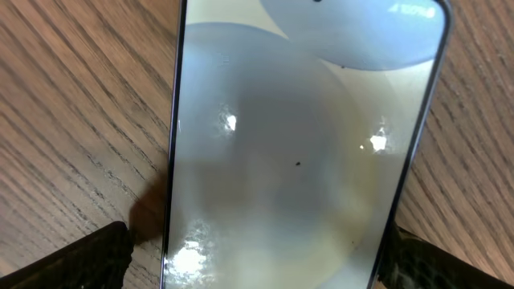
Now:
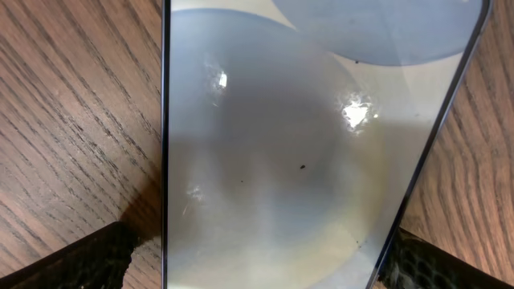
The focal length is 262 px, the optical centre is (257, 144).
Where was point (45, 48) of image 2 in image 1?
out of view
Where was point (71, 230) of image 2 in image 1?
[22, 256]
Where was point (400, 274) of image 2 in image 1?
on the gripper
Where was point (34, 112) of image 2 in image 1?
out of view
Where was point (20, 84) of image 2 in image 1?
out of view
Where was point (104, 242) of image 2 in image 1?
on the gripper
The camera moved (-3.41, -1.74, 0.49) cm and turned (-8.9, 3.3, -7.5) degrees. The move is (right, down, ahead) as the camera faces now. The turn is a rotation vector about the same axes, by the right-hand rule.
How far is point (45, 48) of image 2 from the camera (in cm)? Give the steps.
Same point in image 1: out of view, so can't triangulate
Depth ≈ 7.5 cm
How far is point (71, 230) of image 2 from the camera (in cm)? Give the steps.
Same point in image 1: (22, 256)
Lens distortion: small
Without the rotation = (22, 256) rotated by (8.9, -3.3, 7.5) degrees = (-6, 183)
Parallax in x = -6 − 71 = -77 px
Pixels from centre = -6 − 257 = -263 px
Depth = (focal length × move right − pixels from centre × move ahead) / parallax = (262 × (-3.41) − (-263) × 0.49) / (-77) = (-893.42 − (-128.87)) / (-77) = -764.55 / (-77) = 9.9 cm
